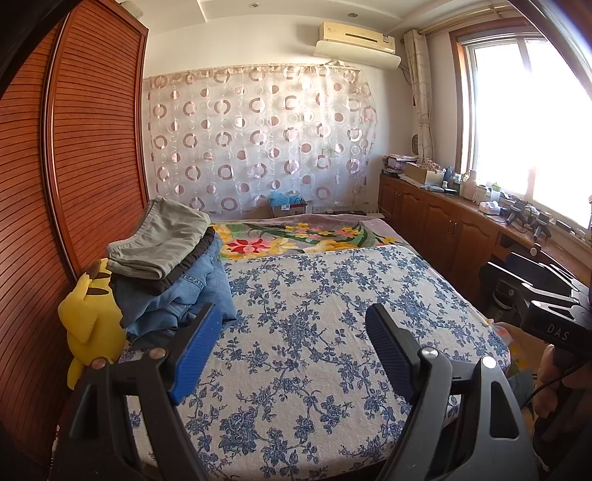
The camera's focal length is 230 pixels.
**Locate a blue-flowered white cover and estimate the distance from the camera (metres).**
(333, 333), 0.3 m

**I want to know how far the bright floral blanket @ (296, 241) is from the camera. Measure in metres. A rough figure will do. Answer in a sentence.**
The bright floral blanket @ (296, 241) sits about 1.3 m away.

